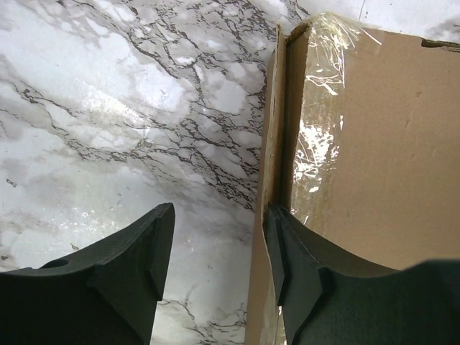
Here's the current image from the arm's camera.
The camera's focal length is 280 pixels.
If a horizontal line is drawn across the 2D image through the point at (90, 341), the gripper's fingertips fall above it.
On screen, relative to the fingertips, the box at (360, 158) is higher.
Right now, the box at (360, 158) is 77 millimetres from the gripper tips.
